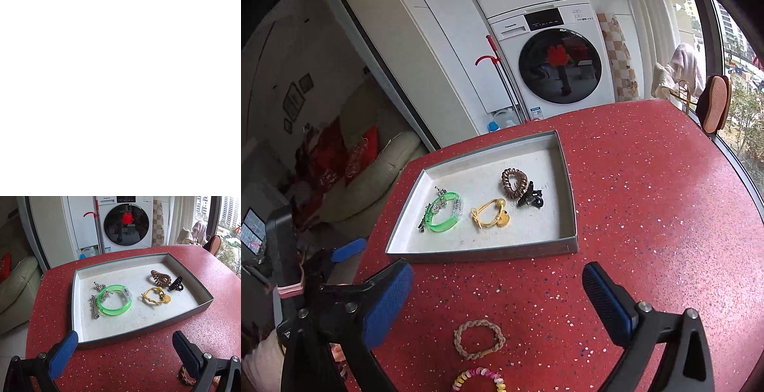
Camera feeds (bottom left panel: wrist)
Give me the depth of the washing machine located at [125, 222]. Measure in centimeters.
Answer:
Maybe 102.7 centimeters.
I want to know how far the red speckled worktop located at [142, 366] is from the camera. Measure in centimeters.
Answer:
Somewhere near 15.5 centimeters.
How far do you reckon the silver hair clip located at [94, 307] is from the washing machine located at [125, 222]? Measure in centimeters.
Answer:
It comes to 111.9 centimeters.
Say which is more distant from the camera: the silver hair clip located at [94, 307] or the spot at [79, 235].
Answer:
The spot at [79, 235], it's more distant.
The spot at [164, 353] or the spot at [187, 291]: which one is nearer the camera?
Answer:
The spot at [164, 353], by the look of it.
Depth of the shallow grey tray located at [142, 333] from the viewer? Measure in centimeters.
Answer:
The shallow grey tray located at [142, 333] sits about 18.3 centimeters away.
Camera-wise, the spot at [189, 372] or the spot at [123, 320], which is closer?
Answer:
Should be the spot at [189, 372].
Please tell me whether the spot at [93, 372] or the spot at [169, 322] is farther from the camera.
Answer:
The spot at [169, 322], I'd say.
